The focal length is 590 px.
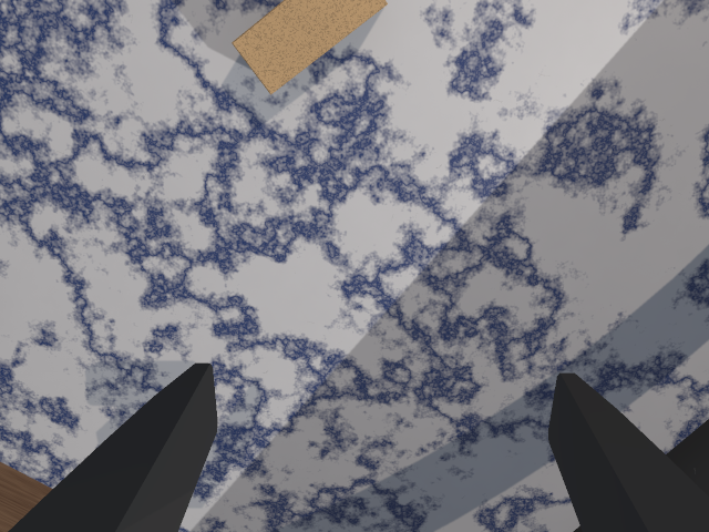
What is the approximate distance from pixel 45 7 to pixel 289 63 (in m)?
0.185

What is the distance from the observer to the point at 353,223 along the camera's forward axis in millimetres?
469

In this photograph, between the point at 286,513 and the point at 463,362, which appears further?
the point at 286,513

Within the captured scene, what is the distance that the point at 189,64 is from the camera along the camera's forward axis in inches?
16.77

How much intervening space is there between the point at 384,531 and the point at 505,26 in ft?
1.574

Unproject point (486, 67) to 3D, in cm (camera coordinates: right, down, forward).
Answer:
(9.6, -14.4, 42.3)

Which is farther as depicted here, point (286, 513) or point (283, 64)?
point (286, 513)

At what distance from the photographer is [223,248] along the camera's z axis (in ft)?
1.573

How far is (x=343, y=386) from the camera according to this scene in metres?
0.528

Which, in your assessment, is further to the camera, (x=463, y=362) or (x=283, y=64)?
(x=463, y=362)

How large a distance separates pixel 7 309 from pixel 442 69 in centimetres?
40.5

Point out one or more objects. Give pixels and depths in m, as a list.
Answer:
- box (299,36): 0.363 m

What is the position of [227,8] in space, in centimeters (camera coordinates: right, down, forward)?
(-8.8, -17.9, 41.1)

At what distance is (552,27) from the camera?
1.351 feet

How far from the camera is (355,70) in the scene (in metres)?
0.425

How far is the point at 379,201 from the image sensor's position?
462 millimetres

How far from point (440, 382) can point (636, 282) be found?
0.188m

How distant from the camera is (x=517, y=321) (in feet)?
1.644
